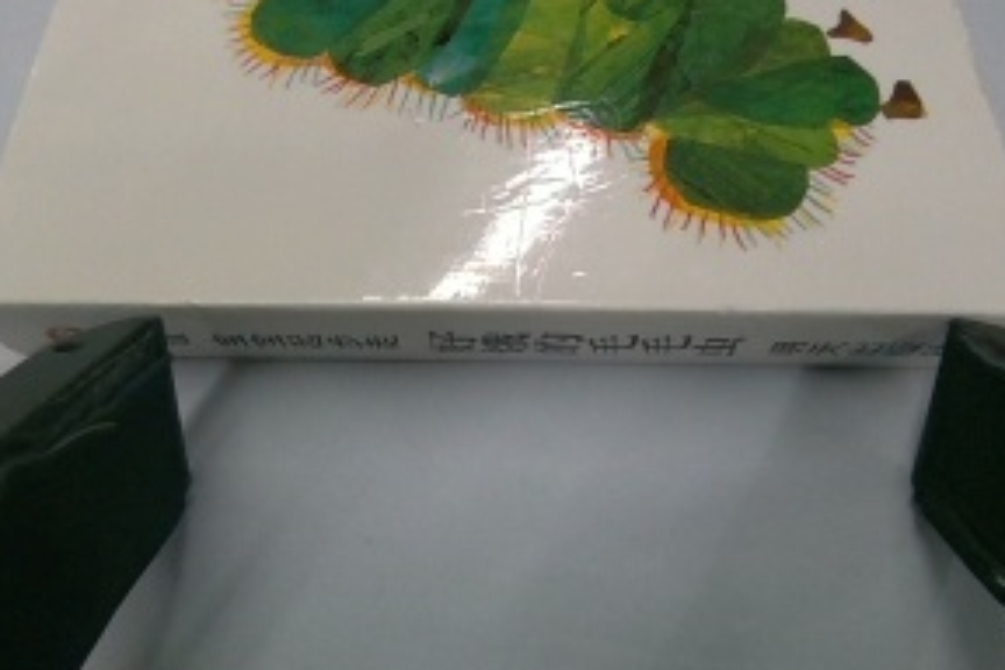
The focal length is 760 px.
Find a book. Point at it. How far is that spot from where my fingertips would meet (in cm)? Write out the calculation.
Where the fingertips would meet: at (570, 373), depth ≈ 11.2 cm
Book: at (514, 204), depth ≈ 9.4 cm
Forward = object depth − fingertip depth = 9.4 − 11.2 = -1.8 cm
Right of the fingertips ≈ -0.8 cm
Down from the fingertips ≈ -2.1 cm
Straight-line distance = √(forward² + right² + down²) = √((-1.8)² + (-0.8)² + (-2.1)²) = 2.9 cm
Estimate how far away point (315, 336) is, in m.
0.094
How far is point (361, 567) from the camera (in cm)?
9.2
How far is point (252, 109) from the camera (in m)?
0.099
